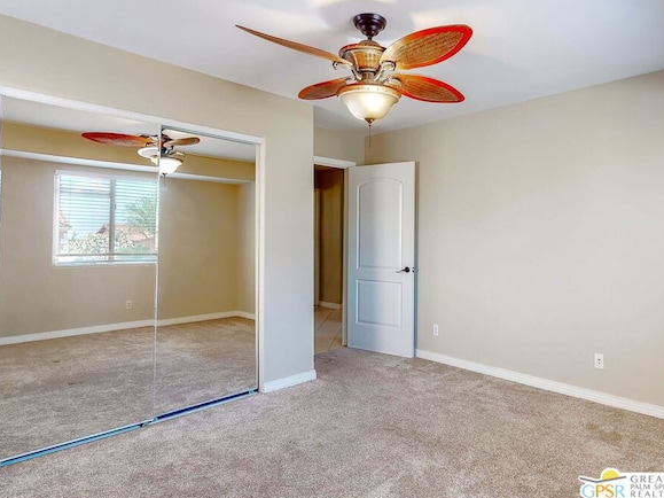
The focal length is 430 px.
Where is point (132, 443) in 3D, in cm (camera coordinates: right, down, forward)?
(-125, 122, 271)

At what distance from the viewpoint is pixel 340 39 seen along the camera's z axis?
8.59 feet

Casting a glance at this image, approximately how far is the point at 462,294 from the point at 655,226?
66.7 inches

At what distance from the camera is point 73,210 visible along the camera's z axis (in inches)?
113

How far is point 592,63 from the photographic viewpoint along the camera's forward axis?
2.98 m

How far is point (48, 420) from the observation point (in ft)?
9.12

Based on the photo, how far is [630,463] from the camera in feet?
8.25

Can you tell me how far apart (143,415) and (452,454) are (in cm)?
210

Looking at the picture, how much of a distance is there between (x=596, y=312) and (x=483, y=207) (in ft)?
4.35

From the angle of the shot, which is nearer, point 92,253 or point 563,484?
point 563,484

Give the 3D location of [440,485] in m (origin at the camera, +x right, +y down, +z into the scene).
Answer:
(0.57, 1.23, 2.26)

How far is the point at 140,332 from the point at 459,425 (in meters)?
2.36

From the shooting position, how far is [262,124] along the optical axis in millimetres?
3562

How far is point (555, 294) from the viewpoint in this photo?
3694mm

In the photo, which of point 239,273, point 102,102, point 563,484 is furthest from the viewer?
point 239,273

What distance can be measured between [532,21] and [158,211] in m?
2.71

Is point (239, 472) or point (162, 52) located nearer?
point (239, 472)

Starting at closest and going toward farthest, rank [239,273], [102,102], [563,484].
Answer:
[563,484] < [102,102] < [239,273]

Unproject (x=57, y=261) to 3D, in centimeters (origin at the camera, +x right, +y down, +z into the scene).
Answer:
(-182, 8, 283)

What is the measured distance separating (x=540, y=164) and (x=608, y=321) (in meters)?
1.40

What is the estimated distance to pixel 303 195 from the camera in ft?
12.6

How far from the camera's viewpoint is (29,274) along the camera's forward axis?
8.78 ft
